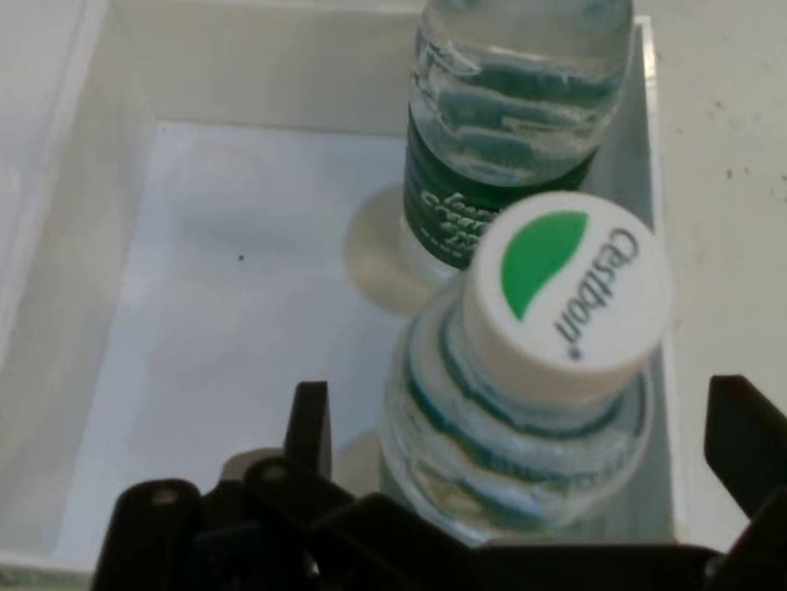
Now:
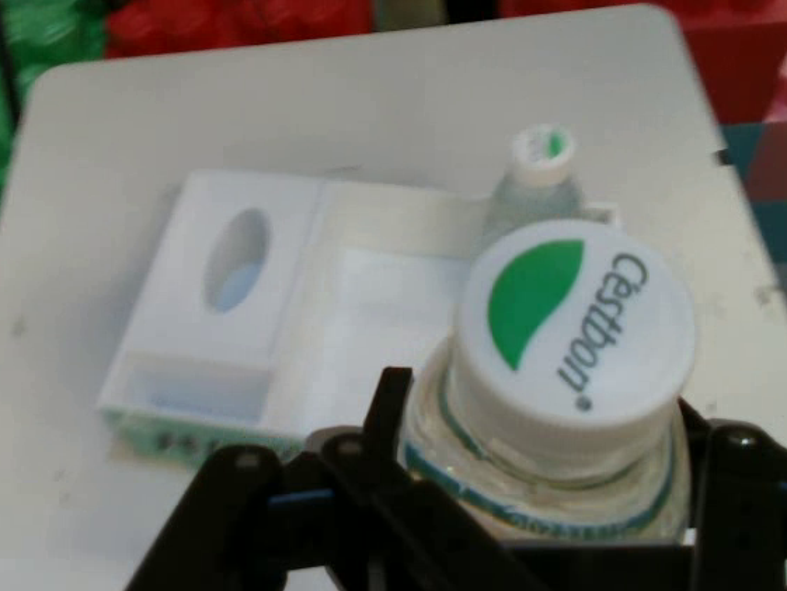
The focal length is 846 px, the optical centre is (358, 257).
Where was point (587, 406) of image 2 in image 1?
moved
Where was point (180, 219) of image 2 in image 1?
out of view
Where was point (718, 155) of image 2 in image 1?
out of view
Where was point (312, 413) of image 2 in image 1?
[100, 436]
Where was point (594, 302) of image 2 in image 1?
moved
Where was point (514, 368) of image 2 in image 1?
moved
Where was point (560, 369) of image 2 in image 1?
moved
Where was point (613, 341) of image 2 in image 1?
moved
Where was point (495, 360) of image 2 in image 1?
moved
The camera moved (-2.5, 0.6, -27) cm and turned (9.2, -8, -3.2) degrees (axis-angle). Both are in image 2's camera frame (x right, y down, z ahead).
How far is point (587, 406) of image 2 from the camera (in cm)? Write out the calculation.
Same point in image 1: it moved, so can't triangulate
Estimated depth ≈ 11.7 cm
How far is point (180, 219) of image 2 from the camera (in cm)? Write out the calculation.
Same point in image 1: out of view, so can't triangulate
Estimated depth ≈ 59.9 cm
